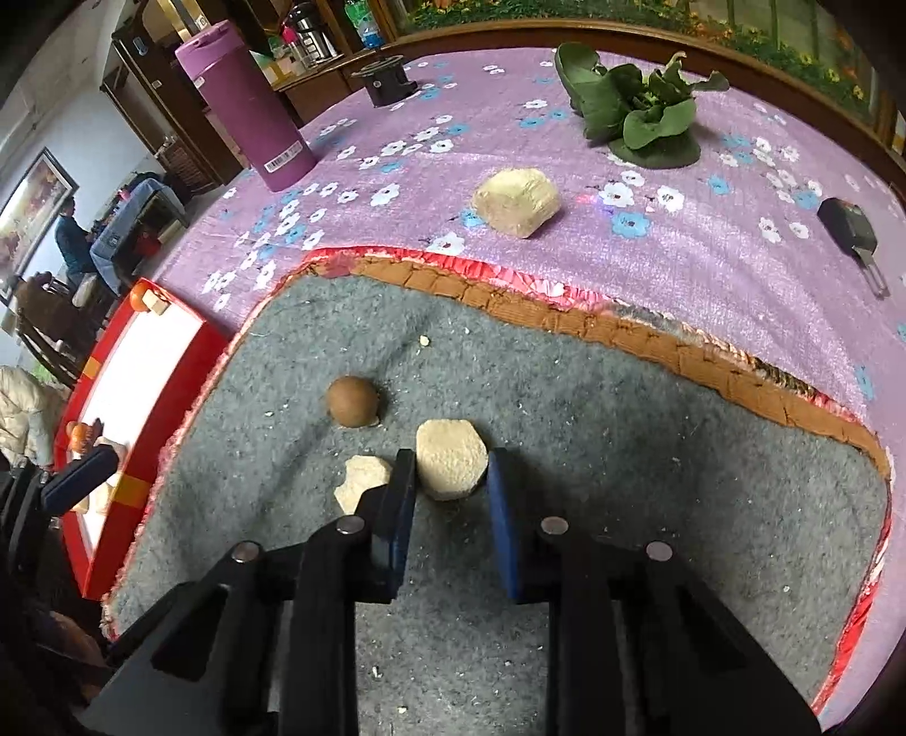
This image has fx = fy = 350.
is a 0.01m opening between the fingers too small for the brown round fruit at (353, 401)?
A: No
B: Yes
-> B: Yes
Tell me the move, in the camera's own directions (left/right, up/down, forward/back), that brings the pale chunk at (452, 466) to where the brown round fruit at (353, 401) is.
A: right 0.04m; up 0.02m; forward 0.02m
B: left 0.04m; up 0.02m; forward 0.02m
C: left 0.04m; down 0.02m; forward 0.02m
D: right 0.04m; down 0.02m; forward 0.02m
-> B: left 0.04m; up 0.02m; forward 0.02m
